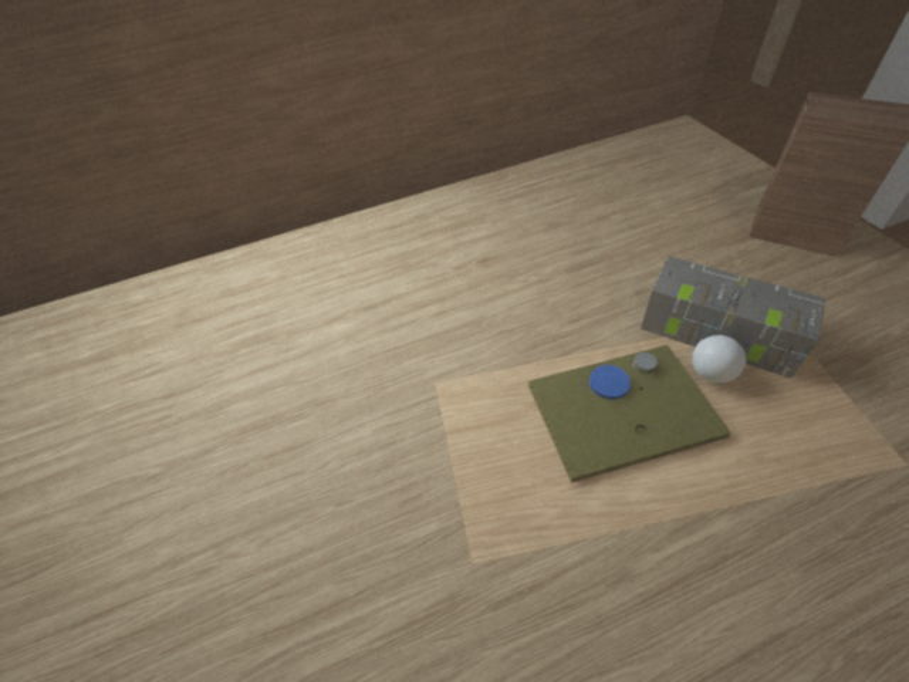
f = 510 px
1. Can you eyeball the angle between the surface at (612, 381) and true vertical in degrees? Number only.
90
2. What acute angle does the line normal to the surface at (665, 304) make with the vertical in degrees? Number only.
90
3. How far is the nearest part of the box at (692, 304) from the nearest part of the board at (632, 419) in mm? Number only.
20
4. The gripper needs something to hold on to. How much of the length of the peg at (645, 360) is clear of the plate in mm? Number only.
11
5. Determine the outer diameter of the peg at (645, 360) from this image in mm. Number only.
26
